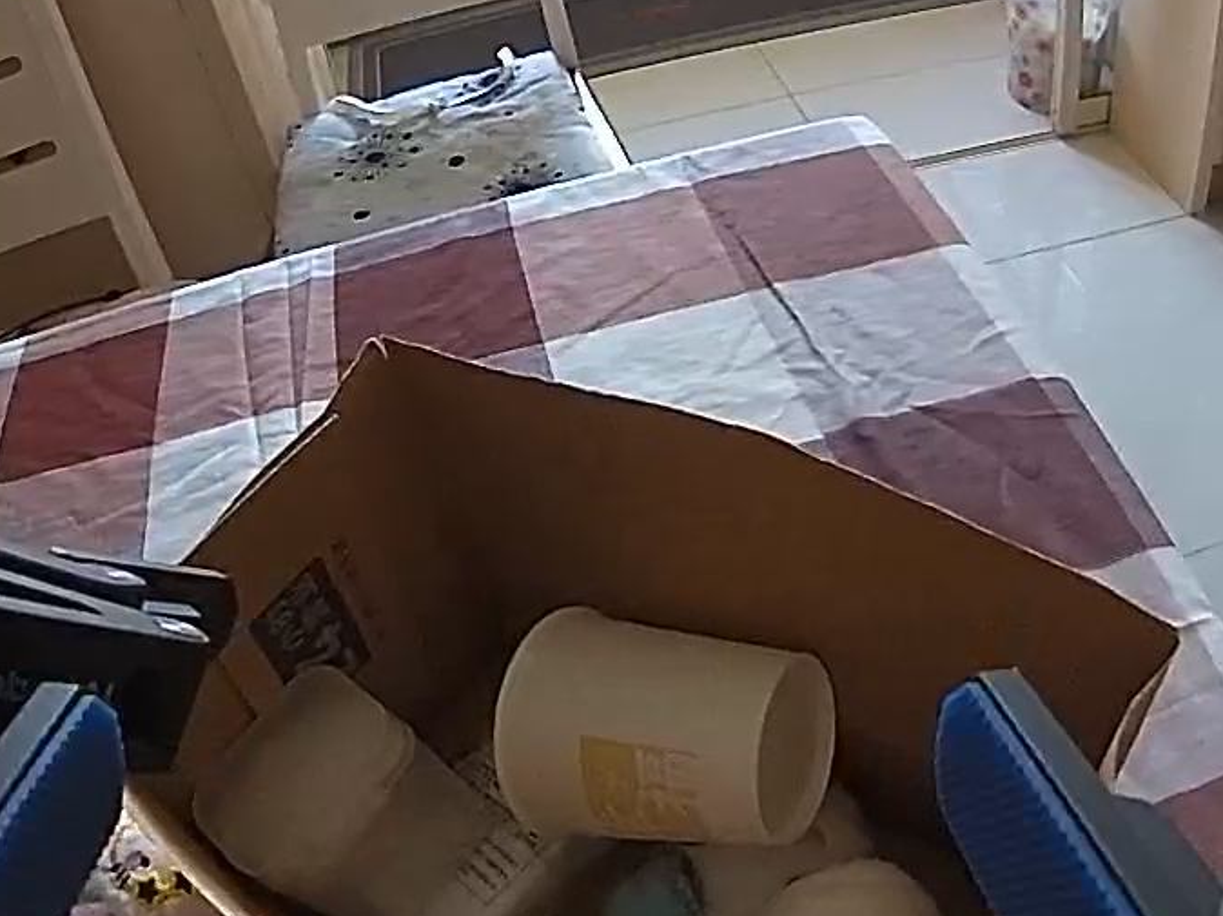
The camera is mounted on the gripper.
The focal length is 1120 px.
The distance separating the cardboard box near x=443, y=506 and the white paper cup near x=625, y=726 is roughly 10 cm.
